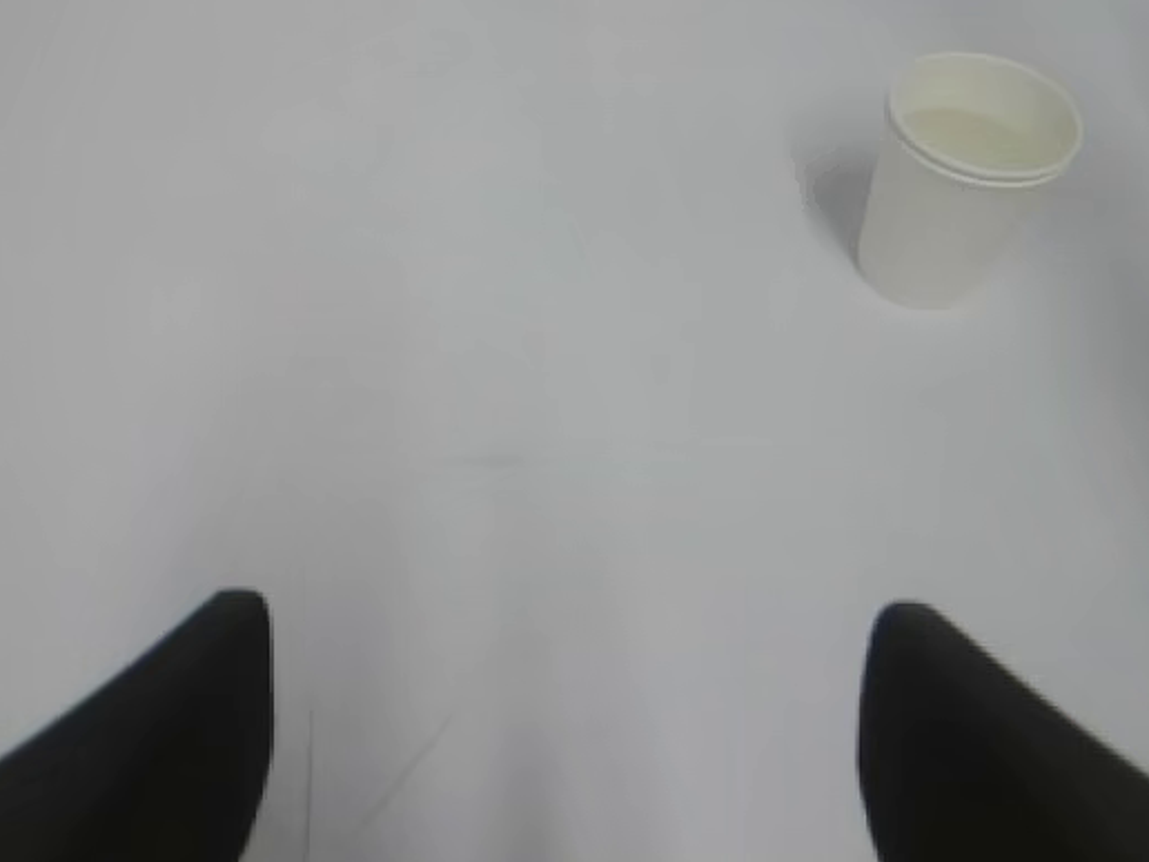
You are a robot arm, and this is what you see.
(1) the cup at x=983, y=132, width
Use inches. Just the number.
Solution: 2.4
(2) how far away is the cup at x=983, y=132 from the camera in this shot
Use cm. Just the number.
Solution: 43.2
